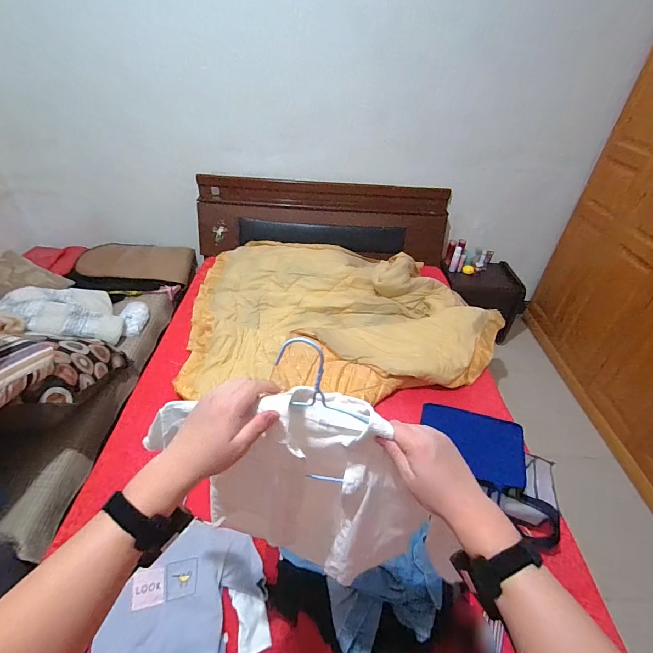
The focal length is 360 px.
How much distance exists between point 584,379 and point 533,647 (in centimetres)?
227.6

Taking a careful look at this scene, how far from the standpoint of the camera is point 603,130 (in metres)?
2.083

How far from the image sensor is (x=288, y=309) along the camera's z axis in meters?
1.883

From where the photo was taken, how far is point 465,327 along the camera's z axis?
1756mm

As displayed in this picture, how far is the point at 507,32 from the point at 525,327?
5.853 ft

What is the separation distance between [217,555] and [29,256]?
7.258ft

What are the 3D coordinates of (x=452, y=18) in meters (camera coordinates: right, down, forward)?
(0.695, -1.692, 1.996)

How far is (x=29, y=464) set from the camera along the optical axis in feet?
3.840

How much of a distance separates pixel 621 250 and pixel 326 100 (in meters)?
2.007

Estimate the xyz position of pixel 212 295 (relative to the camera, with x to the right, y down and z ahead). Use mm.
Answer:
(-616, -167, 1957)

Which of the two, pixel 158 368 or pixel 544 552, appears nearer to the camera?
pixel 544 552

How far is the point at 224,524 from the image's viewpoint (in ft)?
2.061

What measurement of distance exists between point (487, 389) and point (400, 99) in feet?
6.022

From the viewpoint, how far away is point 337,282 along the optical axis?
81.31 inches

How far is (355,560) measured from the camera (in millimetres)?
587

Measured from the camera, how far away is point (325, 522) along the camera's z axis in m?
0.630

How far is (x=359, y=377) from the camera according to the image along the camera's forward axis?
57.89 inches

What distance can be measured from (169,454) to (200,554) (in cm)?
74.6

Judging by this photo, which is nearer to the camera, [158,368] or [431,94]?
[158,368]

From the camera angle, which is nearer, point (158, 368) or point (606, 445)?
point (158, 368)

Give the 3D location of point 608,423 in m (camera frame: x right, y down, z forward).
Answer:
(1.562, 0.537, 2.014)

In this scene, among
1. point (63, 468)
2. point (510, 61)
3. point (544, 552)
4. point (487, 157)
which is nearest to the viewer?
point (544, 552)

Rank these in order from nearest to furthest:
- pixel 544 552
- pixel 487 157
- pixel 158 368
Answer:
pixel 544 552 → pixel 158 368 → pixel 487 157
